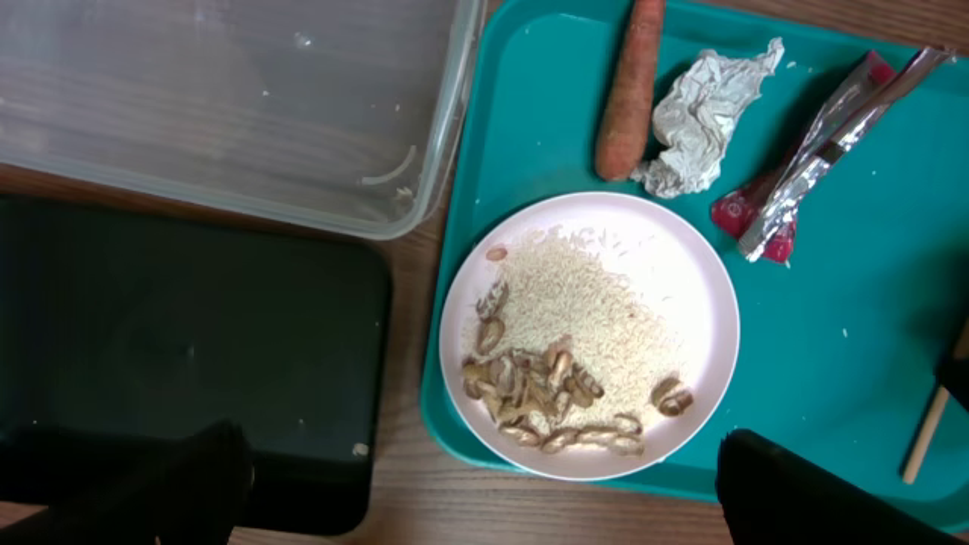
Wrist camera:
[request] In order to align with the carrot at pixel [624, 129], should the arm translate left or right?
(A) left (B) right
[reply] B
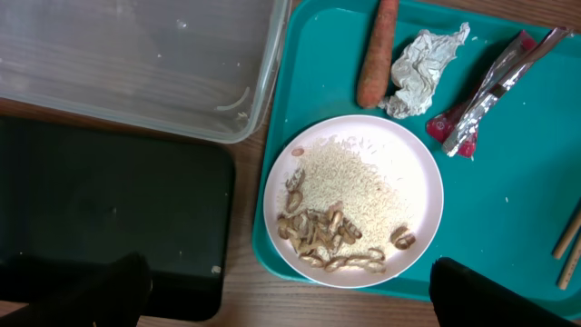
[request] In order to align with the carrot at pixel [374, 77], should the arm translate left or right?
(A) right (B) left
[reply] A
